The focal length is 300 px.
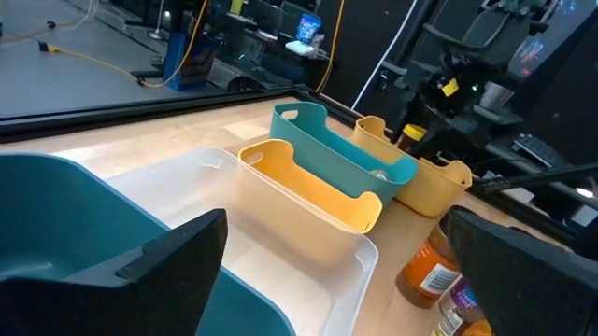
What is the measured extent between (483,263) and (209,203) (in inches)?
10.85

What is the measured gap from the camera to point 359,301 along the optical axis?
0.199 meters

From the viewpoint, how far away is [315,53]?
2176 millimetres

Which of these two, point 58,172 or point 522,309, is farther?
point 58,172

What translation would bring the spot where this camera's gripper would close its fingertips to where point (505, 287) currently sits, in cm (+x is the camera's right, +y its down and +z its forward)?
(4.3, 1.2, -3.1)

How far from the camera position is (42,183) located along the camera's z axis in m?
0.184

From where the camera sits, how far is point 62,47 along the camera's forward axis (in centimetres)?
258.7

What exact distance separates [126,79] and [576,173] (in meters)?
2.891

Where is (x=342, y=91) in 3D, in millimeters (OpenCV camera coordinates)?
(338, -666, 2511)

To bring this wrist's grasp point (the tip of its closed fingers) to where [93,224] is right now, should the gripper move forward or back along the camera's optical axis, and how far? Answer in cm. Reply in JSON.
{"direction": "forward", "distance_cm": 7.7}

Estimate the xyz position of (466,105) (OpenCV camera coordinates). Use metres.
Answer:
(0.232, -0.092, 0.423)

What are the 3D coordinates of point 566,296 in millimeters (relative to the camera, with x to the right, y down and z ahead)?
(55, 26, 62)

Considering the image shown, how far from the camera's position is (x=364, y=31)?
2302 millimetres

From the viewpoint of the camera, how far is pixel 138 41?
3.450 meters

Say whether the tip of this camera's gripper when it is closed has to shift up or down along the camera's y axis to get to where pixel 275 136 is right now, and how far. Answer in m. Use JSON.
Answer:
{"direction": "up", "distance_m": 0.065}

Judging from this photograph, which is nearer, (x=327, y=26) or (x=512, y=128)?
(x=512, y=128)

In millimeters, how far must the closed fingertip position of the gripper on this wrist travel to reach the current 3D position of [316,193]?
274

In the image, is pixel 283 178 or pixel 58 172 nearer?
pixel 58 172

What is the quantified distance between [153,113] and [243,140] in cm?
13.5

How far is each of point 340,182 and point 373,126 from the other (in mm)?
249

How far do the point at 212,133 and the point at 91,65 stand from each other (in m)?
2.747

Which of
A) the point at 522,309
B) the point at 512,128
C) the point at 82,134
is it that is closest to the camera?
the point at 522,309

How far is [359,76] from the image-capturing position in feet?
7.887

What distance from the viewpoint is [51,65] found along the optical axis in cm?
226.8

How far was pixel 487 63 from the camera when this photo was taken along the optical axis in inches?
15.16

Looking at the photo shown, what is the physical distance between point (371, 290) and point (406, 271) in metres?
0.045

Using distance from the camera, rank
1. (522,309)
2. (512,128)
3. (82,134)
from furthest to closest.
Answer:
1. (512,128)
2. (82,134)
3. (522,309)
